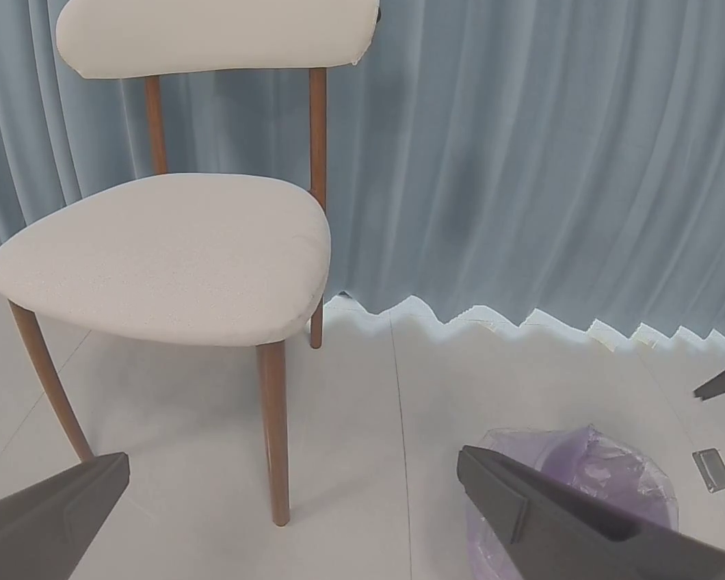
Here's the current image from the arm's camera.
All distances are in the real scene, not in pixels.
> Can you estimate how far the point at [466, 30] is from the point at [397, 501]?
About 86.0cm.
> Can you estimate how far the point at [159, 293] is from the point at [485, 375]?
About 77.6cm.
> Can you estimate how far the point at [202, 475] is from the point at [91, 116]?
About 76.5cm.
> Tell me by how much the point at [91, 116] is farther from the camera than the point at [159, 293].
About 29.5cm.
